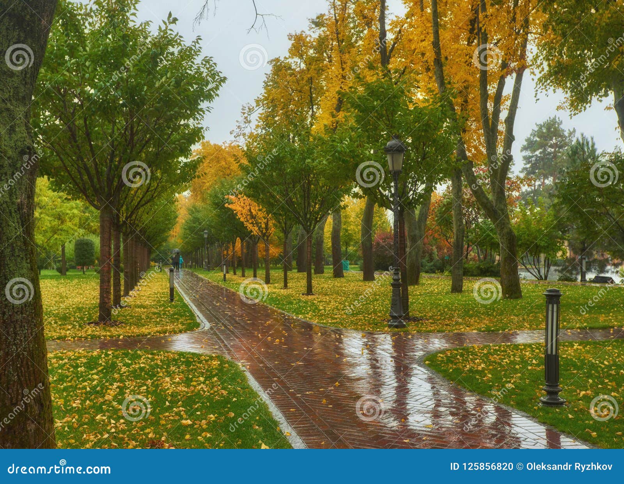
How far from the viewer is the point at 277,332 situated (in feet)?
39.0

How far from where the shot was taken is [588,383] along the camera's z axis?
22.9ft

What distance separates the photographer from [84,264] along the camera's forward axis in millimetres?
49875

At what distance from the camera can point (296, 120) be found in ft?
95.7

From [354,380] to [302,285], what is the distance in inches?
805

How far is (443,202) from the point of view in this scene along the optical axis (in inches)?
1554

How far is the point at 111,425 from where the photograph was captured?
5258 millimetres

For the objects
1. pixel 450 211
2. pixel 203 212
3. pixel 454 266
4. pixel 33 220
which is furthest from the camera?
pixel 203 212

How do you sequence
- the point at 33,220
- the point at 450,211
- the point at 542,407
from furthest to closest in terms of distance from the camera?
1. the point at 450,211
2. the point at 542,407
3. the point at 33,220

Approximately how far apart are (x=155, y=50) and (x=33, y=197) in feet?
29.5

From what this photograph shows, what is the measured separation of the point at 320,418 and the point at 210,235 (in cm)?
4840

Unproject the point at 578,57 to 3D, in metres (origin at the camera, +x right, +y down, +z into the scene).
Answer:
(8.01, -5.54, 15.48)

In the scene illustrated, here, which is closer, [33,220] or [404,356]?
[33,220]

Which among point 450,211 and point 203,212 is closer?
point 450,211

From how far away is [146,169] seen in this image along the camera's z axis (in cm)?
1354

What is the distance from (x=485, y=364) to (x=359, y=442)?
4036 mm

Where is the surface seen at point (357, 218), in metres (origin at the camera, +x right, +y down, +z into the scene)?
(4.91, -2.49, 55.22)

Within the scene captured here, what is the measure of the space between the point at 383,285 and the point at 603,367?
18.4 meters

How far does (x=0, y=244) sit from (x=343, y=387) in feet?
15.0

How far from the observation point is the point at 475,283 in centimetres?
2558

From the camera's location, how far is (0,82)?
12.5 feet

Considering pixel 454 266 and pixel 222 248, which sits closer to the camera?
pixel 454 266

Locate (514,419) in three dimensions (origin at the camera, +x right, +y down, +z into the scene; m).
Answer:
(2.18, 1.92, 5.56)
